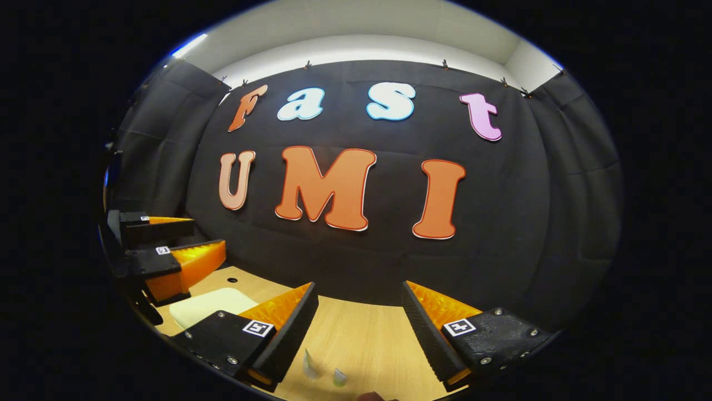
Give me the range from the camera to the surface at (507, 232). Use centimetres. ~52.4 cm
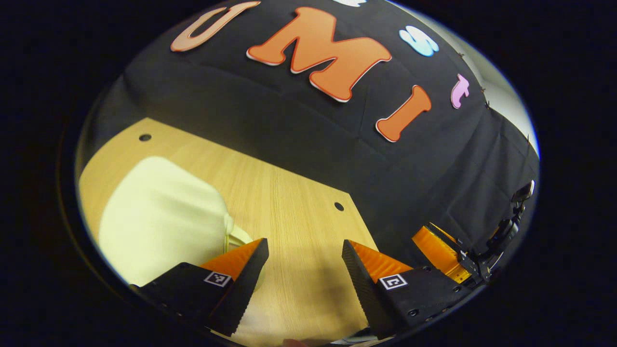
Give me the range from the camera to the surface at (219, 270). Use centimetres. ~7.4 cm
